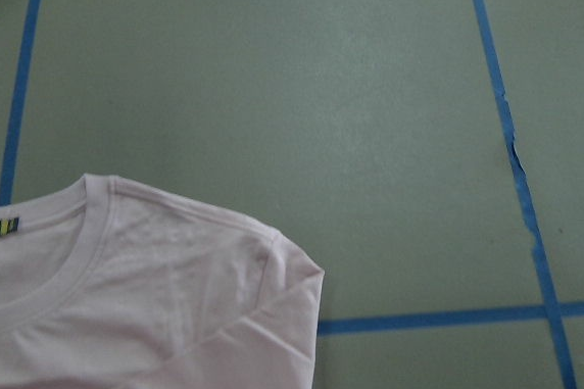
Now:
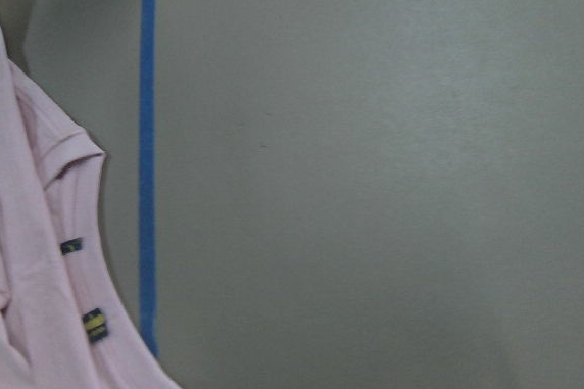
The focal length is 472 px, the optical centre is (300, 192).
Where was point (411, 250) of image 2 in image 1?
[205, 182]
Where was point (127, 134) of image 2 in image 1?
[5, 84]
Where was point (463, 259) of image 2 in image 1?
[238, 190]
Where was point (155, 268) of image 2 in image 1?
[14, 182]
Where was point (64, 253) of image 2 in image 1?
out of view
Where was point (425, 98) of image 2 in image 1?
[233, 81]
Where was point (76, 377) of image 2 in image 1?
out of view
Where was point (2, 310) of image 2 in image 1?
out of view
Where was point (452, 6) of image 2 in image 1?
[264, 20]
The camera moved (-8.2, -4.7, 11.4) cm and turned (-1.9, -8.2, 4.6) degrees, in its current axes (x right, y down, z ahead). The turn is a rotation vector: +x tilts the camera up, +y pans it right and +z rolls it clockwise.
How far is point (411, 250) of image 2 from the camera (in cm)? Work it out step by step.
Match in image 1: (205, 182)
Lens distortion: small
With the camera's turn undone = (205, 182) rotated by (1.9, 8.2, -4.6) degrees = (273, 171)
Parallax in x = 273 - 411 = -138 px
Pixels from centre = 273 - 300 = -27 px
Depth = (focal length × move right - pixels from centre × move ahead) / parallax = (472 × (-8.2) - (-27) × 11.4) / (-138) = (-3870.4 - (-307.8)) / (-138) = -3562.6 / (-138) = 25.8 cm
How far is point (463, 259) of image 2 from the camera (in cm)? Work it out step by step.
Match in image 1: (238, 190)
Lens distortion: small
With the camera's turn undone = (238, 190) rotated by (1.9, 8.2, -4.6) degrees = (305, 177)
Parallax in x = 305 - 463 = -158 px
Pixels from centre = 305 - 300 = 5 px
Depth = (focal length × move right - pixels from centre × move ahead) / parallax = (472 × (-8.2) - 5 × 11.4) / (-158) = (-3870.4 - 57) / (-158) = -3927.4 / (-158) = 24.9 cm
